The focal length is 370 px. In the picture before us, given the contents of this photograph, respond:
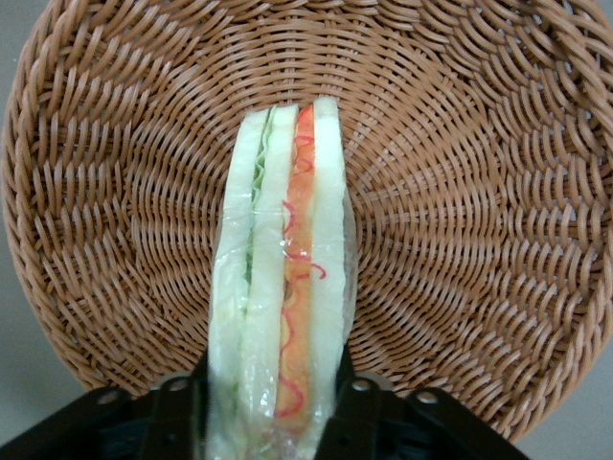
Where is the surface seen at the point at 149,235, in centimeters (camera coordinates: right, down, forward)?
(-9.5, 0.0, 22.2)

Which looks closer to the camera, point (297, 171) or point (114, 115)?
point (297, 171)

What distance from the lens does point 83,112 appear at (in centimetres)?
18.3

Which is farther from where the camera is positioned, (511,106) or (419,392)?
(511,106)

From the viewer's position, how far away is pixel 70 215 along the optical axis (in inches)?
7.85

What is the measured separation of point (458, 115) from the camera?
19.0cm

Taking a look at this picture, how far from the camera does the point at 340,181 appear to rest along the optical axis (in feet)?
0.47

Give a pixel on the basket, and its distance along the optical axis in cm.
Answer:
(459, 191), 19.6 cm

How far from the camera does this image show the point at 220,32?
18.9cm

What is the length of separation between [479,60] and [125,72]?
0.17 meters

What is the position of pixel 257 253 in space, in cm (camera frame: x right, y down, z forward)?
(-1.8, 0.7, 13.2)

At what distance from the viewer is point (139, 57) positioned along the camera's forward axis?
0.595ft

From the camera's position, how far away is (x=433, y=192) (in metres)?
0.20

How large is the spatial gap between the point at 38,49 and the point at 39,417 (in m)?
0.27

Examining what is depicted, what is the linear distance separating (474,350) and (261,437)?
14.1 centimetres

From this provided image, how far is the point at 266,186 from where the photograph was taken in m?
0.14

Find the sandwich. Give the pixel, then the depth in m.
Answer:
(277, 288), 0.128 m

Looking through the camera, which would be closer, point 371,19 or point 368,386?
point 368,386

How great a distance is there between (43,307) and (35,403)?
146 mm
